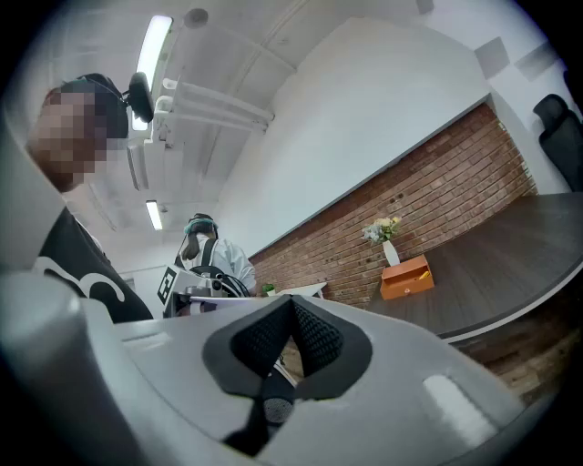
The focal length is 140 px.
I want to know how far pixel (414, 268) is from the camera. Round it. Approximately 52 centimeters.
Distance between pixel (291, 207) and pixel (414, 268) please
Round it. Just about 116 centimeters.
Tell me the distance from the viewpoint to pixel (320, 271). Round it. It's 142 centimeters away.
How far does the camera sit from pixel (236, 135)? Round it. Estimated at 178 centimeters.
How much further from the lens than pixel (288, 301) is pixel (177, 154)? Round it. Roughly 136 centimeters farther from the camera.
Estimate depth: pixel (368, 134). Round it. About 81 centimeters.
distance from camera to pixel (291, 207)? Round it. Somewhere near 142 centimeters.
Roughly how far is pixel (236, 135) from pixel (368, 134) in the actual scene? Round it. Somewhere around 187 centimeters.
